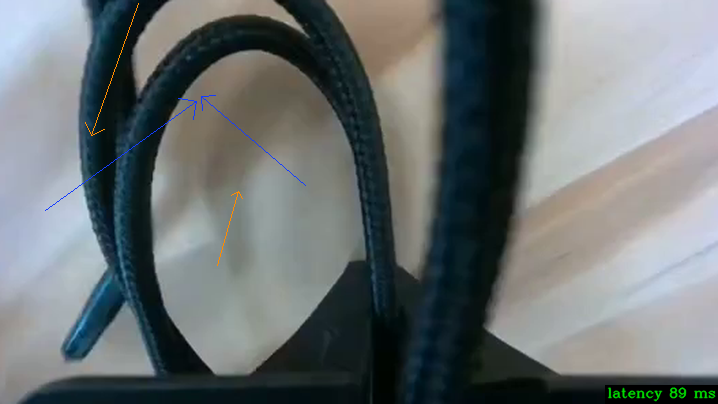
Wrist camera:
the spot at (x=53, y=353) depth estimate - 0.123 metres
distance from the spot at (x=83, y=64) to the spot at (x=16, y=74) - 0.013 metres
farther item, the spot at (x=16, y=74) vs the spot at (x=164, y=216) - the spot at (x=164, y=216)
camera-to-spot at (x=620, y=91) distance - 0.092 metres
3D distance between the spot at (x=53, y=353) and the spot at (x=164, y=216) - 0.064 metres
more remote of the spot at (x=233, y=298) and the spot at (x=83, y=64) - the spot at (x=233, y=298)
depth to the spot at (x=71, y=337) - 0.118 metres
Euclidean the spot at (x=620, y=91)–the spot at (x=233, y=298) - 0.101 metres
